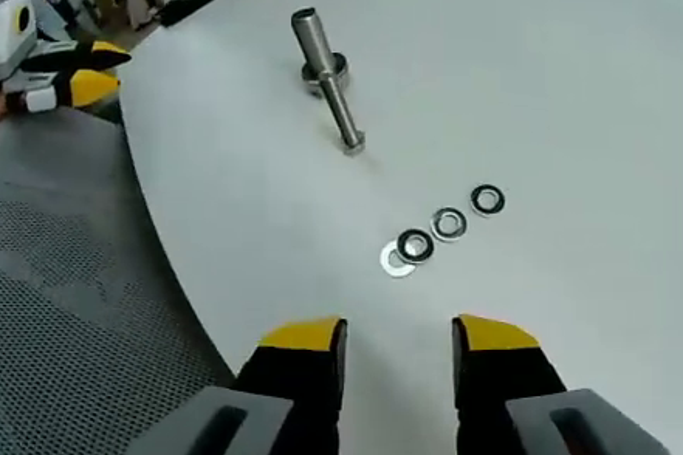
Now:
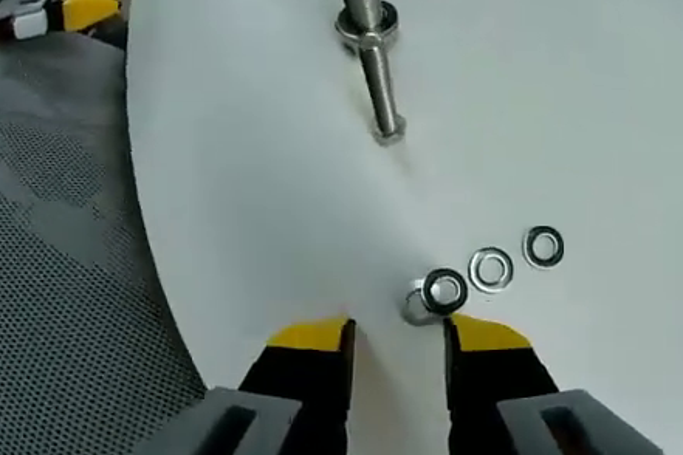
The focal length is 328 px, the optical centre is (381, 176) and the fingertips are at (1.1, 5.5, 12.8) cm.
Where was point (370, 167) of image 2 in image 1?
[342, 172]
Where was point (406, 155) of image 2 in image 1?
[369, 157]
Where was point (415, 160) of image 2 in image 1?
[375, 160]
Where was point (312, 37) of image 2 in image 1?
[279, 88]
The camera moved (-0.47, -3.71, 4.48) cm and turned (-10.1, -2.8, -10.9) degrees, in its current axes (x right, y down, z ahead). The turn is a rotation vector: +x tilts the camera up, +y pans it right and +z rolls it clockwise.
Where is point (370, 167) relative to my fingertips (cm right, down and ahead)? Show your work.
Same point in image 1: (342, 172)
Lens distortion: small
Without the rotation = (342, 172) rotated by (10.1, 2.8, 10.9) degrees = (365, 108)
Parallax in y = 108 − 167 = -59 px
Pixels from centre = 108 − 176 = -68 px
Depth = (focal length × move down − pixels from centre × move ahead) / parallax = (328 × (-3.71) − (-68) × 4.48) / (-59) = (-1216.88 − (-304.64)) / (-59) = -912.24 / (-59) = 15.5 cm
Right of the camera = (x − centre x) × depth / focal length = (370 − 381) × 15.5 / 328 = -0.5 cm
Down from the camera = (y − centre y) × depth / focal length = (167 − 176) × 15.5 / 328 = -0.4 cm
Offset = (right, down, depth) − fingertips = (-0.5, -0.4, 15.5) − (1.1, 5.5, 12.8) = (-1.6, -5.9, 2.7) cm
Is that point where the fingertips would close? no
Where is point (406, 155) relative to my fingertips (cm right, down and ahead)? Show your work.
Same point in image 1: (369, 157)
Lens distortion: small
Without the rotation = (369, 157) rotated by (10.1, 2.8, 10.9) degrees = (394, 98)
Parallax in y = 98 − 155 = -57 px
Pixels from centre = 98 − 176 = -78 px
Depth = (focal length × move down − pixels from centre × move ahead) / parallax = (328 × (-3.71) − (-78) × 4.48) / (-57) = (-1216.88 − (-349.44)) / (-57) = -867.44 / (-57) = 15.2 cm
Right of the camera = (x − centre x) × depth / focal length = (406 − 381) × 15.2 / 328 = 1.2 cm
Down from the camera = (y − centre y) × depth / focal length = (155 − 176) × 15.2 / 328 = -1.0 cm
Offset = (right, down, depth) − fingertips = (1.2, -1.0, 15.2) − (1.1, 5.5, 12.8) = (0.1, -6.5, 2.4) cm
Is that point where the fingertips would close? no
